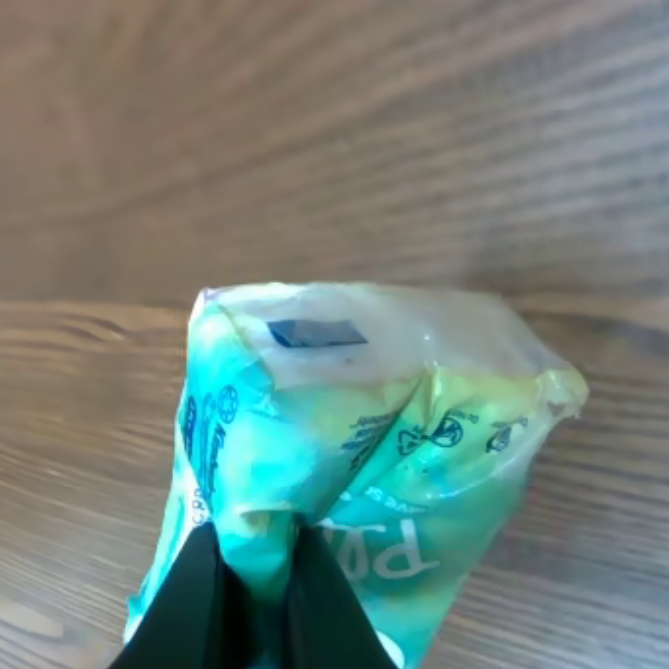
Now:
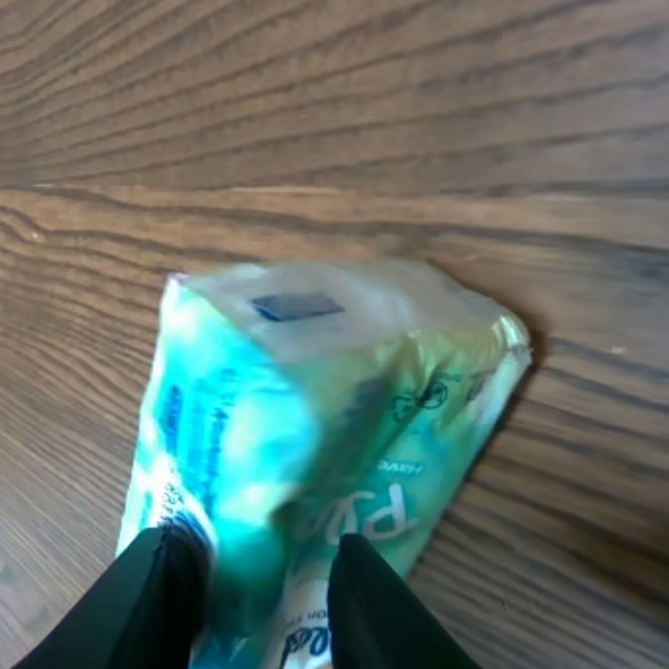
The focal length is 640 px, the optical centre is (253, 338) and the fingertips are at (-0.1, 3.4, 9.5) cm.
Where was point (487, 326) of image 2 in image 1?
[531, 378]
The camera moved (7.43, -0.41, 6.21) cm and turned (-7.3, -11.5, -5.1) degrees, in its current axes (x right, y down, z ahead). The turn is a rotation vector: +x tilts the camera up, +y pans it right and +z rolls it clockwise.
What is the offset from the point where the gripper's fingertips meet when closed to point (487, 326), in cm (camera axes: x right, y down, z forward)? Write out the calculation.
Match in image 1: (531, 378)
Lens distortion: small
With the camera's turn undone = (531, 378) rotated by (7.3, 11.5, 5.1) degrees = (698, 330)
Shift in x = 698 - 487 = 211 px
Pixels from centre = 698 - 253 = 445 px
Depth = (focal length * move right - pixels from centre * move ahead) / shift = (640 * 7.43 - 445 * 6.21) / 211 = (4755.2 - 2763.45) / 211 = 1991.75 / 211 = 9.4 cm
Right of the camera = (x - centre x) * depth / focal length = (487 - 253) * 9.4 / 640 = 3.4 cm
Down from the camera = (y - centre y) * depth / focal length = (326 - 338) * 9.4 / 640 = -0.2 cm
From the fingertips = (right, down, depth) - fingertips = (3.4, -0.2, 9.4) - (-0.1, 3.4, 9.5) = (3.5, -3.6, -0.1) cm
Would the fingertips close on that exact spot? no
